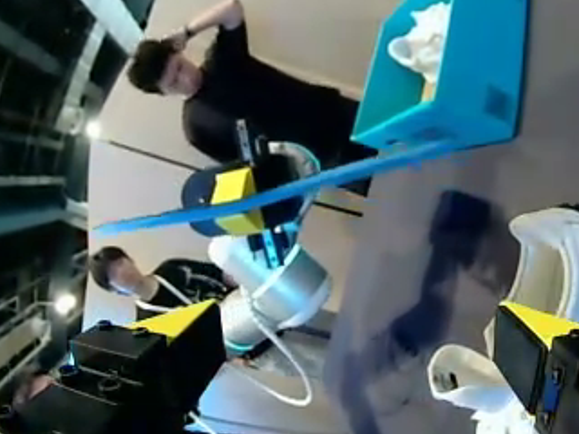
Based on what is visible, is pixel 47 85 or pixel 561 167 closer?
pixel 561 167

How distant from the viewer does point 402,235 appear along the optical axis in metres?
0.76

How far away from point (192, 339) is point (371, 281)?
0.81 meters

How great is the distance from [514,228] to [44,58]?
5662 millimetres

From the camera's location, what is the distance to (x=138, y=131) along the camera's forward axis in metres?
1.68

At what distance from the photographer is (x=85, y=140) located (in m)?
5.55

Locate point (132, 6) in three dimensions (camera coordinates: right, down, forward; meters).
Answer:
(-2.602, -3.119, 4.943)

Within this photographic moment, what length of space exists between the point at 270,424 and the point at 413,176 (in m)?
1.93

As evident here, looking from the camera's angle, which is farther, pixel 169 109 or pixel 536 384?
pixel 169 109

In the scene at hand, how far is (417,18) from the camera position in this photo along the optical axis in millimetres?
633

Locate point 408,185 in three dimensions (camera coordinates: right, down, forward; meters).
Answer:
(0.255, -0.067, 0.794)

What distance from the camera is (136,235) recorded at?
1.88 metres

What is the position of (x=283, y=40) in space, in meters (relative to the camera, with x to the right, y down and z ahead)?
(-0.057, -0.899, 1.817)

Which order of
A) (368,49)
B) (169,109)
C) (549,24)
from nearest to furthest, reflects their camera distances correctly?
(549,24) → (169,109) → (368,49)

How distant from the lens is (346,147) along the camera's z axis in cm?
141.6

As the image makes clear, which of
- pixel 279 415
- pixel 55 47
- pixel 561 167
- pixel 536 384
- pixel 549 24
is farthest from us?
pixel 55 47

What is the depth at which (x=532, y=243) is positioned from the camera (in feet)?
0.93

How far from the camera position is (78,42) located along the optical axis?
15.138 ft

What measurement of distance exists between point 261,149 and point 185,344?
27.6cm

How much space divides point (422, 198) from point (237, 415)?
1.88 meters

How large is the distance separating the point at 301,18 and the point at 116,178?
123.1 centimetres

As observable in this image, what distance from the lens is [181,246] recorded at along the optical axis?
1897mm

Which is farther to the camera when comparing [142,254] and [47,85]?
[47,85]
